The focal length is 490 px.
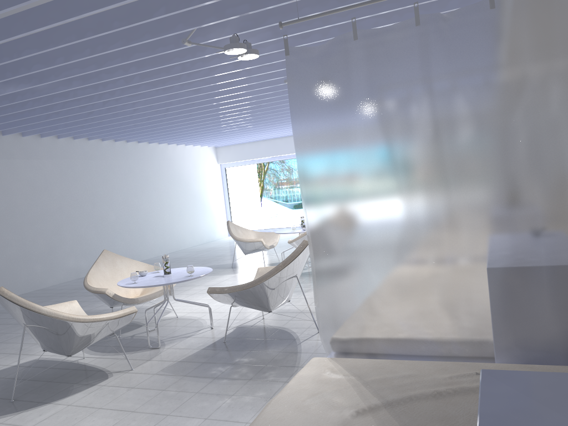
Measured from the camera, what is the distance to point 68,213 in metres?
8.58

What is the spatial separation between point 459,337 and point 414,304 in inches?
9.2

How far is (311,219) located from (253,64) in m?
3.11

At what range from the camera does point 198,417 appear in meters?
2.69

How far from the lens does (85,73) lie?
4588 mm

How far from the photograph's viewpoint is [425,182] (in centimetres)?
216

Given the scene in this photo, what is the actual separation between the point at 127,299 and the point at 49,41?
7.46ft

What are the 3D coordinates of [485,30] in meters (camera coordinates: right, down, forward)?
(0.82, -0.74, 2.00)

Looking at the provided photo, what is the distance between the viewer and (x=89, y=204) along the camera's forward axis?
29.7 feet

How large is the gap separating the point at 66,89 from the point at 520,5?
4.53 m

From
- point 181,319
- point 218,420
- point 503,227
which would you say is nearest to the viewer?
point 503,227

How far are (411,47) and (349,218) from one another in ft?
2.63

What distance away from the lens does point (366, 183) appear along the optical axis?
7.43 ft

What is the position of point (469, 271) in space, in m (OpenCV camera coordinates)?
(0.81, 0.25, 2.14)

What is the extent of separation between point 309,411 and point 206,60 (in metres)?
3.92

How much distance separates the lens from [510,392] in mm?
965

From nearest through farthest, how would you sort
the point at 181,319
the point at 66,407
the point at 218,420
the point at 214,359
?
the point at 218,420 < the point at 66,407 < the point at 214,359 < the point at 181,319

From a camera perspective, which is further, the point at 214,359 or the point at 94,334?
the point at 214,359

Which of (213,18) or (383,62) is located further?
(213,18)

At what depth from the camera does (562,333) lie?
200 centimetres

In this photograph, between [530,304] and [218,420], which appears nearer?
[530,304]

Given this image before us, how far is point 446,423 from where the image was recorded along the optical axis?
1.55 meters

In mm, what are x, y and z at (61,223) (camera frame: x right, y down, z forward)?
(-3807, 176, 8429)
